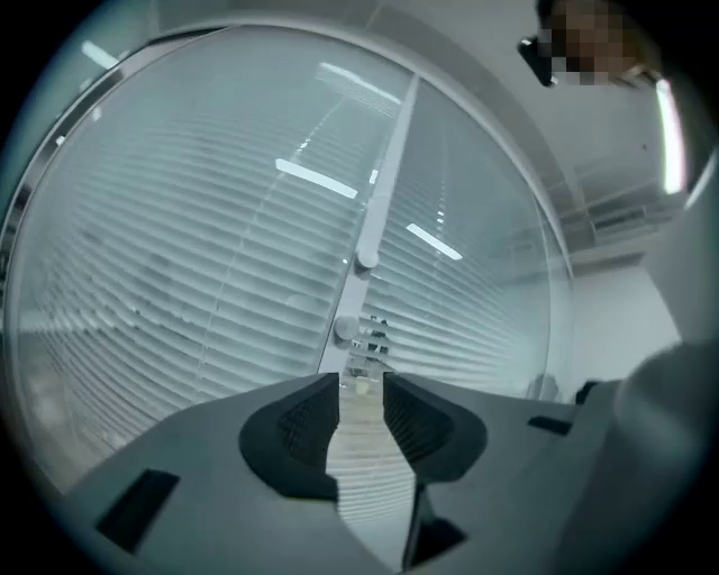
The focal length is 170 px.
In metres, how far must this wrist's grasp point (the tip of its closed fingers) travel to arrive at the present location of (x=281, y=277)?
0.18

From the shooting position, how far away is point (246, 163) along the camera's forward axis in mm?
218

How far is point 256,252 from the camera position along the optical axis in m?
0.21

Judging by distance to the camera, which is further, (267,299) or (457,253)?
(457,253)

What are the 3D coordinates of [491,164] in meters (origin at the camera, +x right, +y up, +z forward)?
(0.672, 0.638, 0.627)

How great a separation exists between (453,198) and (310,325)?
1.563 ft

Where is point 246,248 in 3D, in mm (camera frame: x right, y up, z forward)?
(-161, 55, 209)

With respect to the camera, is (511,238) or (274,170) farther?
(511,238)

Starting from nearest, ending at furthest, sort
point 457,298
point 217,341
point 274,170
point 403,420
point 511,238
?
point 403,420
point 217,341
point 274,170
point 457,298
point 511,238

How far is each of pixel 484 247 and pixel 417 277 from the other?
0.986ft

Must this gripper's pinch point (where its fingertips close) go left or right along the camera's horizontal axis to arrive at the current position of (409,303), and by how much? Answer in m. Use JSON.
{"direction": "right", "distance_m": 0.078}

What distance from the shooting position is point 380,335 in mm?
264

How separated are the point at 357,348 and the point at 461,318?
9.64 inches

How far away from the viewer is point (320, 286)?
0.24m

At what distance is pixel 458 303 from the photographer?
343mm

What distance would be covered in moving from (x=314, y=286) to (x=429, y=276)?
22.0 centimetres

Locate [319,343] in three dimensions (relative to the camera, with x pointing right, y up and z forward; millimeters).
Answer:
(-57, -76, 223)

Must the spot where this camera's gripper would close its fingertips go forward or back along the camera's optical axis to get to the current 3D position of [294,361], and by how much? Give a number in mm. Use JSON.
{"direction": "forward", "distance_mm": 101}

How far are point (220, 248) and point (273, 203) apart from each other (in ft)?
0.34

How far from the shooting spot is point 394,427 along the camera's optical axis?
8.2 cm

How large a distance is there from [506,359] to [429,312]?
0.38 m

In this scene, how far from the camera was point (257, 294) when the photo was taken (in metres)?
0.21

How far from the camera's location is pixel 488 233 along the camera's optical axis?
45.1 centimetres

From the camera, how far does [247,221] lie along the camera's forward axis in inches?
8.39

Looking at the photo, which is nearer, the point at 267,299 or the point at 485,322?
the point at 267,299

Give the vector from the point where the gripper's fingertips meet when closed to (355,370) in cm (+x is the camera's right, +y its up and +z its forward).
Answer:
(-1.6, -7.1, 13.2)

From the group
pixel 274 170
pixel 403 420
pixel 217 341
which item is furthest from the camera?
pixel 274 170
